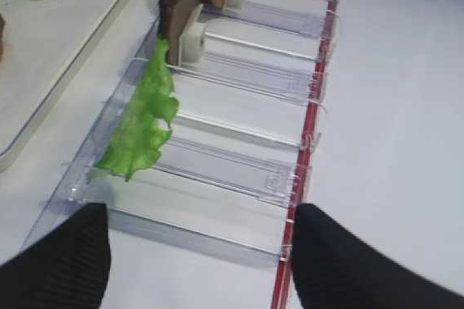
Relative to the gripper, the red strip is on the right.
For the jaws to point directly at the red strip, the camera frame direction is down.
Along the tool axis, the red strip sits beyond the tool tip by thirteen centimetres.
